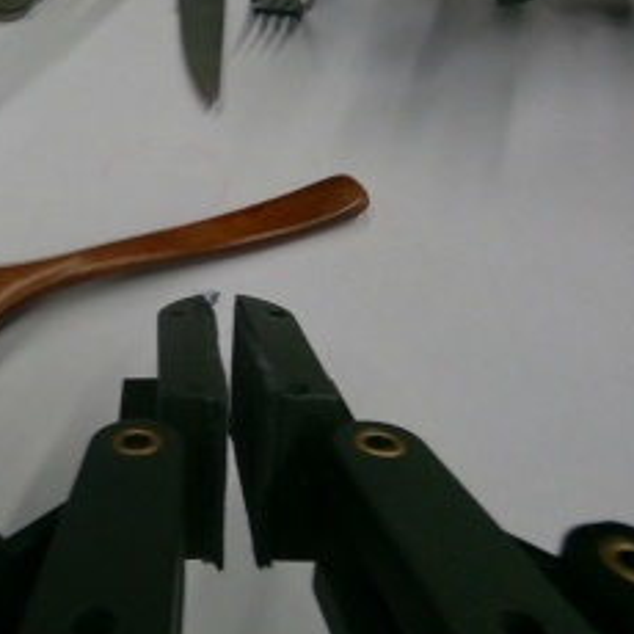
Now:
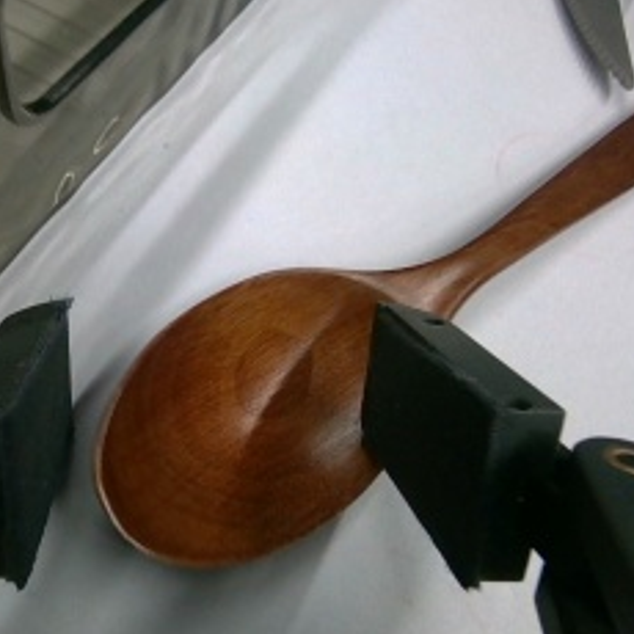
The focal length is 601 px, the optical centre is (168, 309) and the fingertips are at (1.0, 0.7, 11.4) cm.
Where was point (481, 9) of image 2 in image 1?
[118, 64]
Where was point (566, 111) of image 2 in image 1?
[173, 126]
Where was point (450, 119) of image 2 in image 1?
[75, 142]
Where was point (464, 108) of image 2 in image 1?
[88, 133]
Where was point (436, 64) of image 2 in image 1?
[72, 105]
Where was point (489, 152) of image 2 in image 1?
[101, 160]
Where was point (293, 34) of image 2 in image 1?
out of view
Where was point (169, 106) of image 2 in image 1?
out of view
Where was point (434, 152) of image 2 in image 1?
[55, 166]
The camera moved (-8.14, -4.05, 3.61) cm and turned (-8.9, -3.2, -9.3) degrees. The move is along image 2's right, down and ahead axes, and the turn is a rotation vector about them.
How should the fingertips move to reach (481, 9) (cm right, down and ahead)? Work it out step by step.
Match in image 1: (118, 64)
Lens distortion: small
Without the rotation = (118, 64) rotated by (8.9, 3.2, 9.3) degrees = (200, -55)
Disparity in x = 200 − 481 = -281 px
Pixels from centre = 200 − 168 = 32 px
Depth = (focal length × move right − pixels from centre × move ahead) / disparity = (601 × (-8.14) − 32 × 3.61) / (-281) = (-4892.14 − 115.52) / (-281) = -5007.66 / (-281) = 17.8 cm
Right of the camera ≈ 9.4 cm
Down from the camera ≈ -9.0 cm
Offset = (right, down, depth) − fingertips = (9.4, -9.0, 17.8) − (1.0, 0.7, 11.4) = (8.4, -9.7, 6.4) cm
Between the fingers? no
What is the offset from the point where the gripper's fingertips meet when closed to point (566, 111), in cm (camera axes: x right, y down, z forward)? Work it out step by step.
Match in image 1: (173, 126)
Lens distortion: small
Without the rotation = (173, 126) rotated by (8.9, 3.2, 9.3) degrees = (247, 24)
Disparity in x = 247 − 566 = -319 px
Pixels from centre = 247 − 168 = 79 px
Depth = (focal length × move right − pixels from centre × move ahead) / disparity = (601 × (-8.14) − 79 × 3.61) / (-319) = (-4892.14 − 285.19) / (-319) = -5177.33 / (-319) = 16.2 cm
Right of the camera ≈ 10.9 cm
Down from the camera ≈ -5.4 cm
Offset = (right, down, depth) − fingertips = (10.9, -5.4, 16.2) − (1.0, 0.7, 11.4) = (9.9, -6.1, 4.8) cm
Between the fingers? no
